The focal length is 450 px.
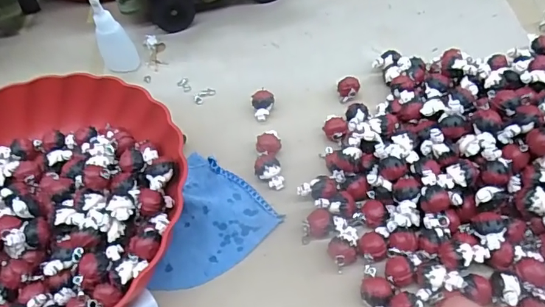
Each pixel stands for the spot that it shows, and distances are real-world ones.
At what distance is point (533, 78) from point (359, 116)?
13.4 cm

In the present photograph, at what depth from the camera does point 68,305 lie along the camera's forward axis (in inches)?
11.64

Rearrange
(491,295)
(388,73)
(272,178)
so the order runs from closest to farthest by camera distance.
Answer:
(491,295)
(272,178)
(388,73)

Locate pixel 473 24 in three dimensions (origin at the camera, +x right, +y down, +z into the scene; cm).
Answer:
(21.2, -13.6, 47.3)

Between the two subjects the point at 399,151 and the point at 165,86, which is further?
the point at 165,86

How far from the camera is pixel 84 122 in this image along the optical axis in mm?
401

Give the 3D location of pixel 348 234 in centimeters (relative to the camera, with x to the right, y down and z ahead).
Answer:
(5.5, 5.8, 32.2)

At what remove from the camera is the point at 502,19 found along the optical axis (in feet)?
1.55

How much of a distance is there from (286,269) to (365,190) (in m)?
0.08

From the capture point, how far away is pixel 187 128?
406 millimetres

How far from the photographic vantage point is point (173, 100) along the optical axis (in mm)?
427

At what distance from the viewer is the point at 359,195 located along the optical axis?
338mm

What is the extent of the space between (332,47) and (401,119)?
0.13 metres

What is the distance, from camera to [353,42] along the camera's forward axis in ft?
1.53

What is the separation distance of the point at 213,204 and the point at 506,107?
0.23 m

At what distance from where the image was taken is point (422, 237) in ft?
1.02

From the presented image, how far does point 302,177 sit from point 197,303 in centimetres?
12.7

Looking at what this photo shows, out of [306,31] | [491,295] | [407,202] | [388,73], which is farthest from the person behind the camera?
[306,31]

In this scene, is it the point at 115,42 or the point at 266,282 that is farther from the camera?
the point at 115,42

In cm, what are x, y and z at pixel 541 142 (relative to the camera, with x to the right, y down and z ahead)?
(18.4, -0.8, 30.7)

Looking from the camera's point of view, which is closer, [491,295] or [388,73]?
[491,295]

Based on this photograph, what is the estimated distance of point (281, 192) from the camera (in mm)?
354

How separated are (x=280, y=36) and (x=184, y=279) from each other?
0.927ft
